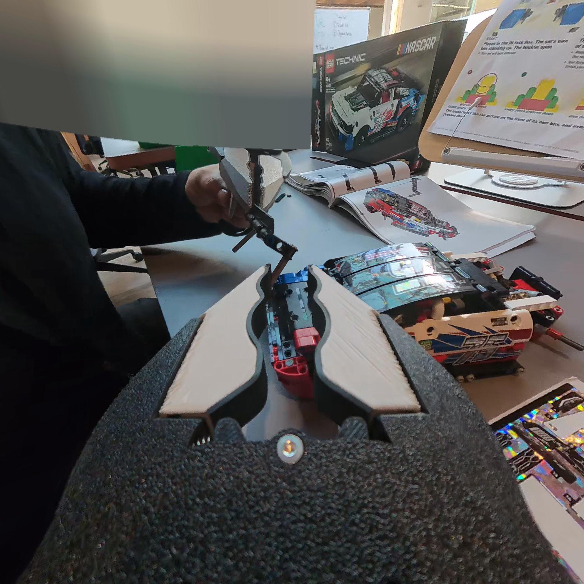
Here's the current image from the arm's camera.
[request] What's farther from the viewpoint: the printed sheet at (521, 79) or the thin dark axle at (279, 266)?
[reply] The printed sheet
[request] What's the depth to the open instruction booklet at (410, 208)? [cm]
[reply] Roughly 42.1 centimeters
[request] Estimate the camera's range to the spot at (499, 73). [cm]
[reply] Roughly 41.4 centimeters
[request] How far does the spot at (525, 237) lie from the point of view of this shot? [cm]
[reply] Roughly 34.0 centimeters
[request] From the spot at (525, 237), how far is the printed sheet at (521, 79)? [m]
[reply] Roughly 0.275 meters
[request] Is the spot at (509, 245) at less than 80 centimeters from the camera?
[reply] Yes
